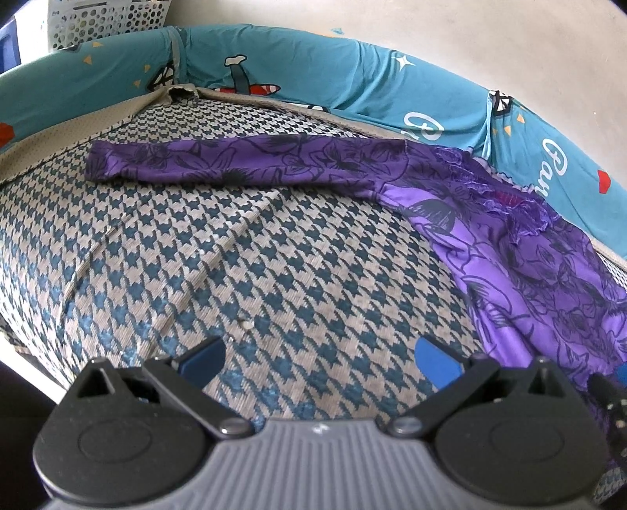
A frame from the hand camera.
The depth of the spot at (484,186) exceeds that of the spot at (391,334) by 19.4 centimeters.
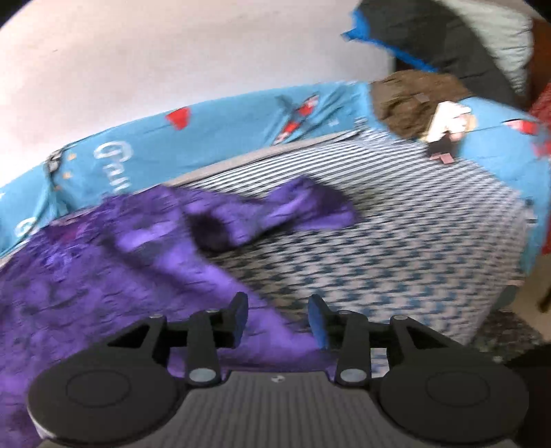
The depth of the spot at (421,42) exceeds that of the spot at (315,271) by 15.0 centimeters.
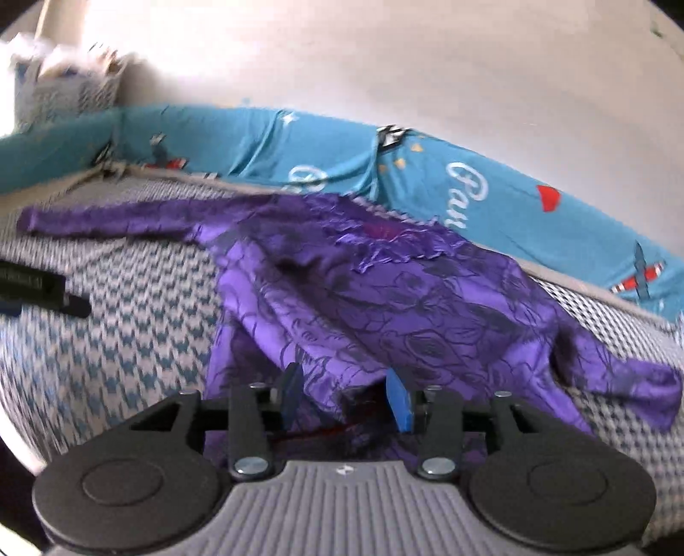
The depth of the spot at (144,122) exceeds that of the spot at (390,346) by 32.1 centimeters.
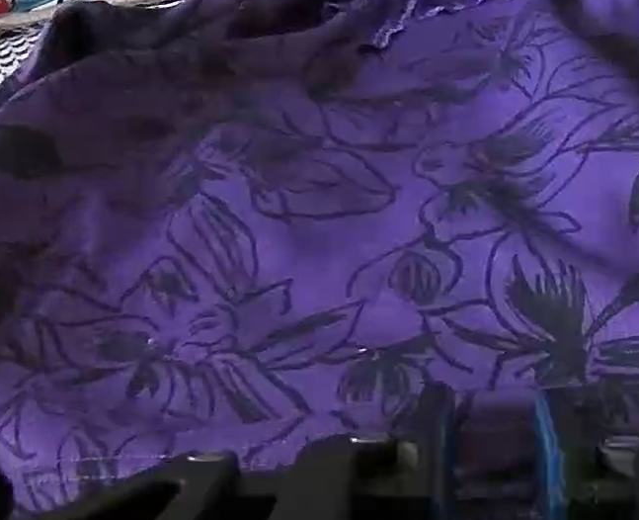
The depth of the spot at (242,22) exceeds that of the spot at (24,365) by 18.9 centimeters.
